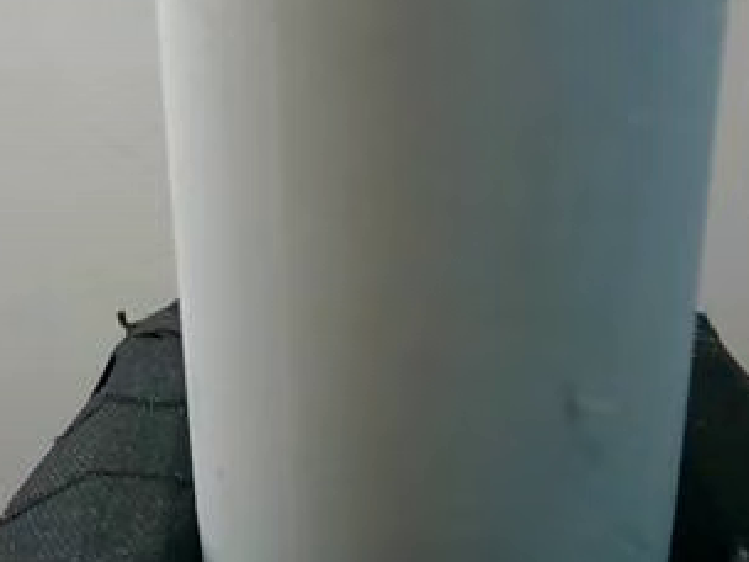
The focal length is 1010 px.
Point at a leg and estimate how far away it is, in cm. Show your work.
Position in the image: (439, 195)
Edge pixels: (173, 216), (703, 216)
Size in pixels = 703 - 173 = 530 px
True size ≈ 3.3 cm
Depth = focal length * true size / size in pixels = 1010 * 3.3 / 530 = 6.3 cm
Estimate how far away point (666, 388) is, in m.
0.061
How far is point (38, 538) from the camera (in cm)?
6.5
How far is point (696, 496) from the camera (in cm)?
6.7
